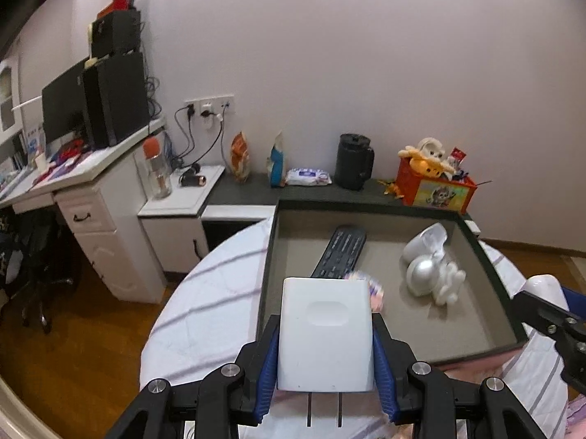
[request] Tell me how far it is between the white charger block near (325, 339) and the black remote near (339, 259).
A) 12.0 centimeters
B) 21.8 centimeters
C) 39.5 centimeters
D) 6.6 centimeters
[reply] B)
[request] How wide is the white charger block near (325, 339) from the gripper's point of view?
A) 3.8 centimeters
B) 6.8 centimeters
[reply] A)
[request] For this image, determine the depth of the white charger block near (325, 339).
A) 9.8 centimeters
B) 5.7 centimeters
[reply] A)
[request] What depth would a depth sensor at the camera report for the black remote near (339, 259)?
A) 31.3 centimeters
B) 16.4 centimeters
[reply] A)
